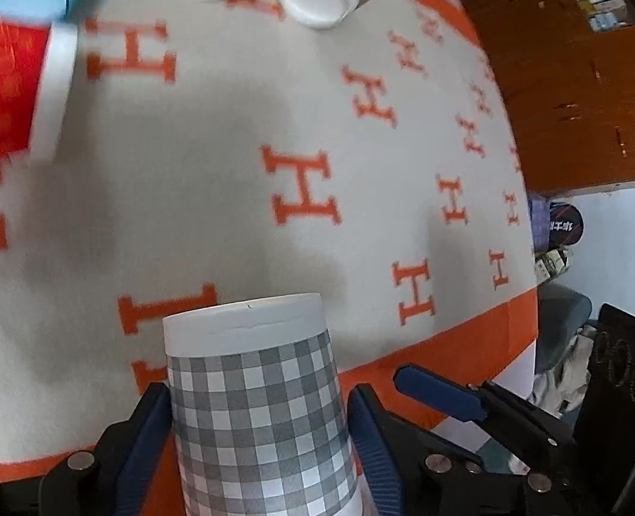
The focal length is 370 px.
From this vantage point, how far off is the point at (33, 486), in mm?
55

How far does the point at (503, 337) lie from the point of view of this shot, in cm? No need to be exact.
37

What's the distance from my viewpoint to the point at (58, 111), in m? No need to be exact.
0.09

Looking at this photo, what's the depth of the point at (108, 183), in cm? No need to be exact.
13

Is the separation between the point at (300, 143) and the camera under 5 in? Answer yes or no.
no

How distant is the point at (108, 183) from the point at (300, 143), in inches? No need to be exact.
4

